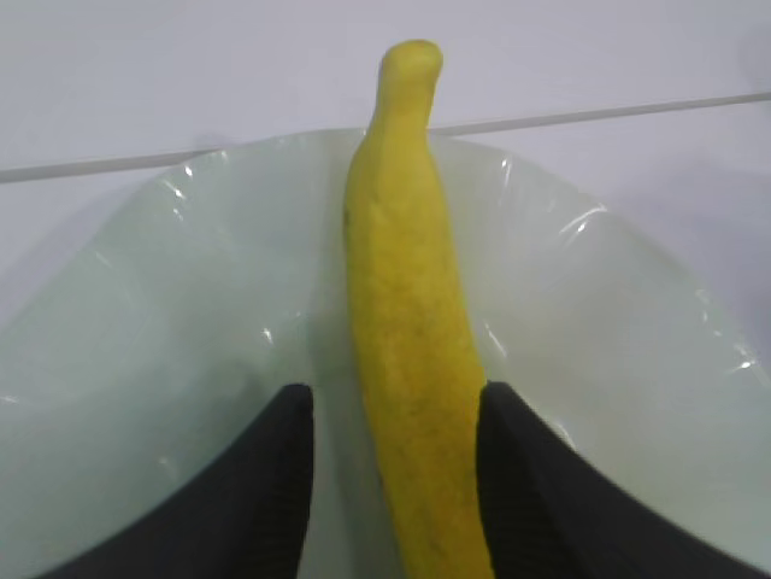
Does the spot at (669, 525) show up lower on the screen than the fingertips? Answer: yes
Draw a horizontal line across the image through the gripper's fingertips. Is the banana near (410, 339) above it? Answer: yes
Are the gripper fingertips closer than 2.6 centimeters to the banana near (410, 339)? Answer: no
